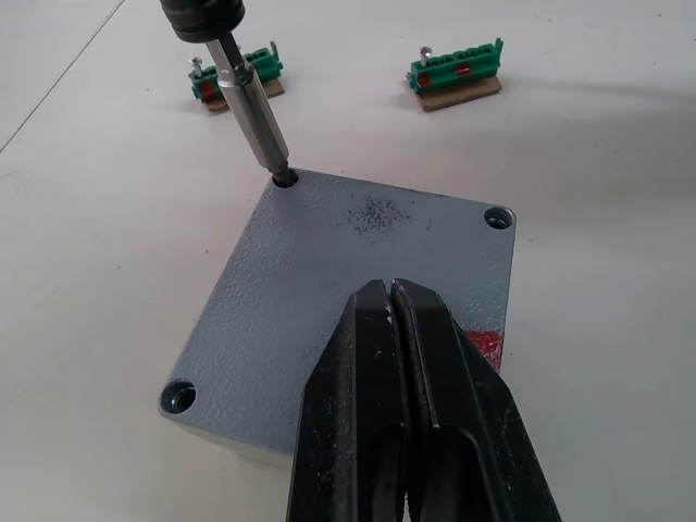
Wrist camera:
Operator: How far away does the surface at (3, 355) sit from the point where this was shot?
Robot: Measured from the camera, the surface at (3, 355) is 158 mm away.
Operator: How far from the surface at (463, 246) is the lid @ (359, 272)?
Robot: The surface at (463, 246) lies at a distance from the lid @ (359, 272) of about 28 mm.
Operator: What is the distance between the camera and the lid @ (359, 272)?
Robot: The distance from the camera to the lid @ (359, 272) comes out to 109 mm.
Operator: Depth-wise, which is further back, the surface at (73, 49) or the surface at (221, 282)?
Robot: Of the surface at (73, 49) and the surface at (221, 282), the camera is farther from the surface at (73, 49).
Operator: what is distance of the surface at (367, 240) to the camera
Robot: From where the picture was taken, the surface at (367, 240) is about 113 mm away.
